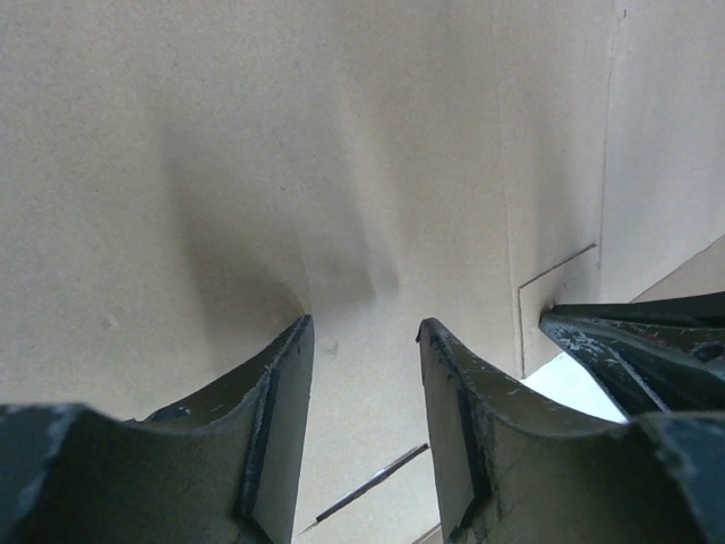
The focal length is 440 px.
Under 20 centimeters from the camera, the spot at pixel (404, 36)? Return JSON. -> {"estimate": true}
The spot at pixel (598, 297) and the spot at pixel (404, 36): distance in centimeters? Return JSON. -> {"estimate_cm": 17.8}
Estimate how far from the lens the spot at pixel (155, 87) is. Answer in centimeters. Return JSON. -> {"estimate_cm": 10.6}
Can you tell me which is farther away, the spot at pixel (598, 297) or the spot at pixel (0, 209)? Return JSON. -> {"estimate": "spot at pixel (598, 297)"}
